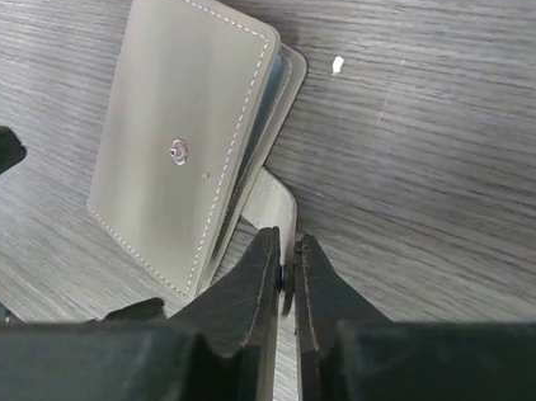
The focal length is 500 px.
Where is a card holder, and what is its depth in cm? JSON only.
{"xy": [207, 83], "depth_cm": 16.1}
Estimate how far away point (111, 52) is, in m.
0.22
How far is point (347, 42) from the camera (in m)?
0.15
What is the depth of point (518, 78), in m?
0.12
